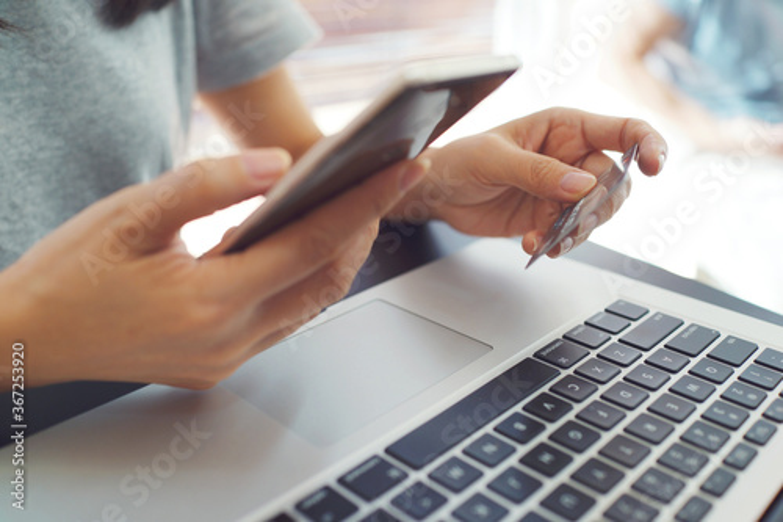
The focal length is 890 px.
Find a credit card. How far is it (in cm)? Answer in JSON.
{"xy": [586, 206], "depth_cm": 41.7}
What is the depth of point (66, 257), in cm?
31.0
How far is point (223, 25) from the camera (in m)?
0.623
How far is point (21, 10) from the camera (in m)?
0.489
